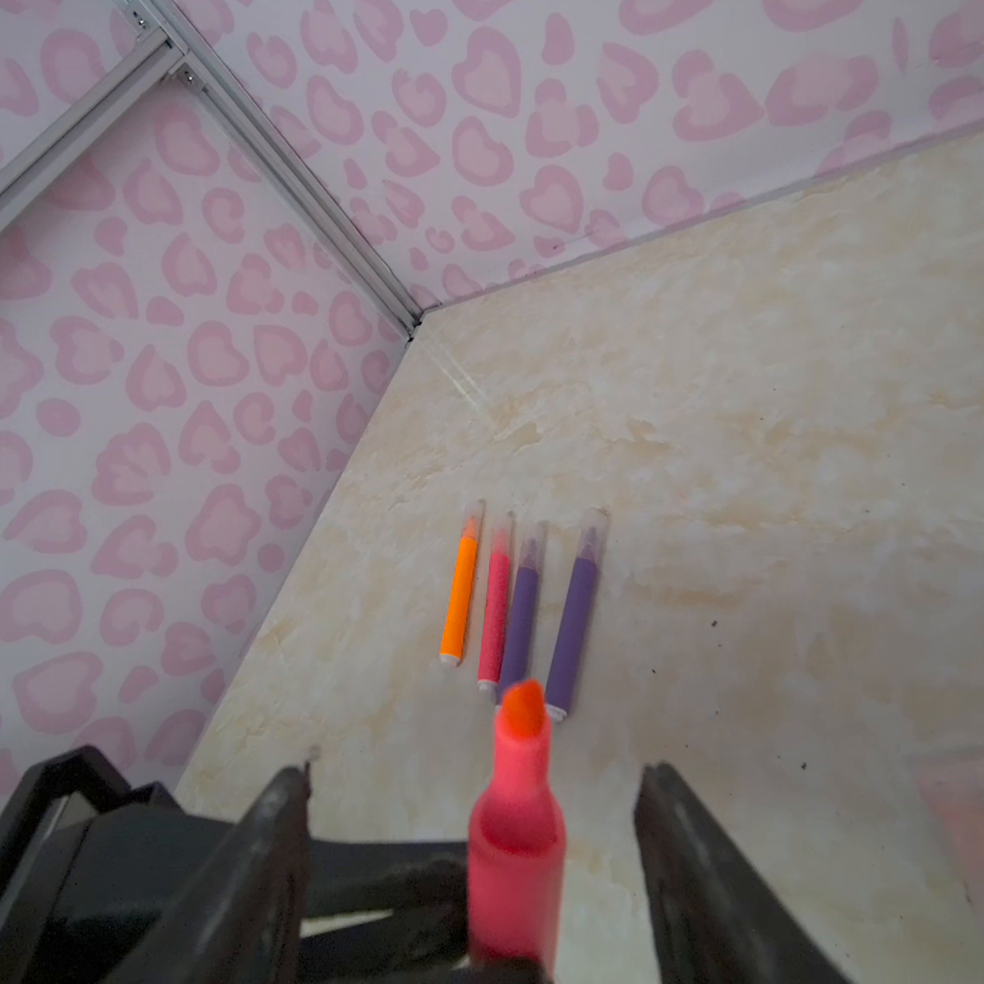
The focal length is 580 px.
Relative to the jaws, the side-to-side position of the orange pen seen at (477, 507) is 1.2 cm to the right.
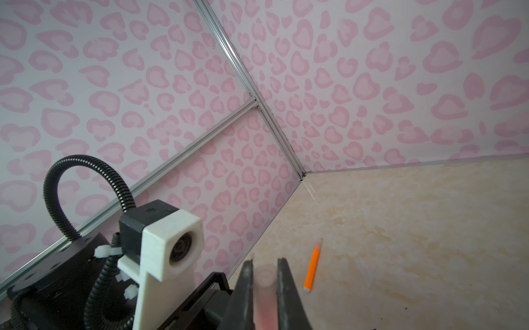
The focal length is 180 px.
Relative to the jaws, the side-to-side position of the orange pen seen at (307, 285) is 10.5 cm to the right.
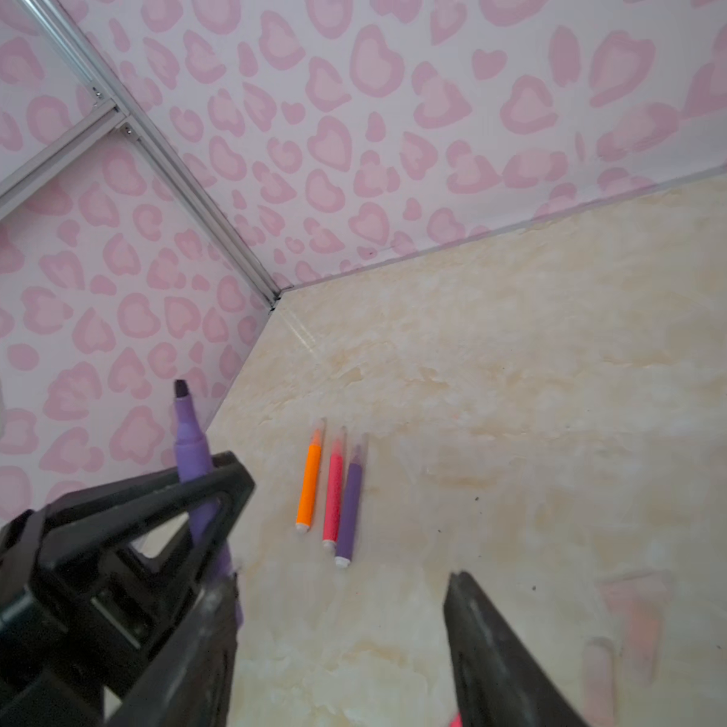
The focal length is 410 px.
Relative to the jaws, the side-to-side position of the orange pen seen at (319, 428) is 1.9 cm to the left.
